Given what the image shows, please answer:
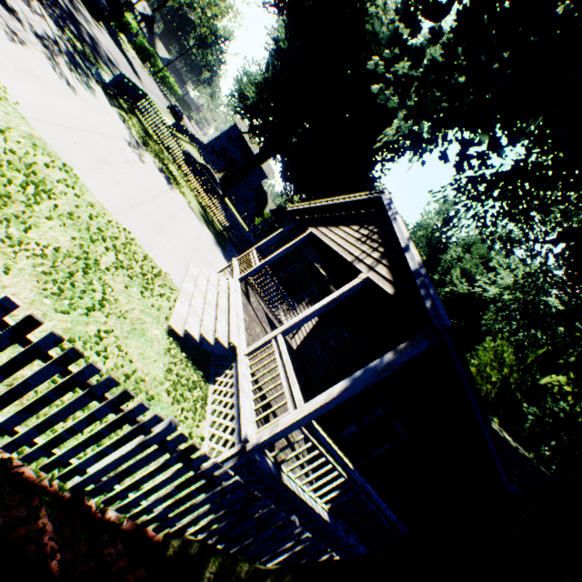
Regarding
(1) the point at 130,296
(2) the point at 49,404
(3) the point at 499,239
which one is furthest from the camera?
(3) the point at 499,239

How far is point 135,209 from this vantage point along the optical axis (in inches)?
358

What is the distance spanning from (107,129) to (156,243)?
599 cm

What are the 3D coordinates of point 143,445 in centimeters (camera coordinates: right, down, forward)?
(-149, 155, 294)

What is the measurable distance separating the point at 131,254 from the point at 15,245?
297cm

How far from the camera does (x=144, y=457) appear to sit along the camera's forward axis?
9.86 ft

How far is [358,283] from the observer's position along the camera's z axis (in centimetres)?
673

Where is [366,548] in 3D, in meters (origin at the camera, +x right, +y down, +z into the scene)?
(1.73, 5.94, 6.71)

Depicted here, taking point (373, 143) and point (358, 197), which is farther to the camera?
point (373, 143)

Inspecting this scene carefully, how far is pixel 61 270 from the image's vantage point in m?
4.67

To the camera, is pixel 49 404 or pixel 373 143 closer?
pixel 49 404

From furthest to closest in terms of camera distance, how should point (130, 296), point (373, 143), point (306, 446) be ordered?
point (373, 143), point (130, 296), point (306, 446)

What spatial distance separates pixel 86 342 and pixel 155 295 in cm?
291

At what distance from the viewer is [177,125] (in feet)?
104

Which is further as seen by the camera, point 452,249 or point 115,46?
point 452,249

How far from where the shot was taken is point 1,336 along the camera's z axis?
2250 mm

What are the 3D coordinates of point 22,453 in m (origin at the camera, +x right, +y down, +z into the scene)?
(-2.57, 1.55, 2.79)

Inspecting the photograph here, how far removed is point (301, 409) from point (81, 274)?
14.6 ft

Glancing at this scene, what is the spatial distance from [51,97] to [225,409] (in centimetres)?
987

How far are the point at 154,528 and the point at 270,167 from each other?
59958mm

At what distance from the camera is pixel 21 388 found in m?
2.45

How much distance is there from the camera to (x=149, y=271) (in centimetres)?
734

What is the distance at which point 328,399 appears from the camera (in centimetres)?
457
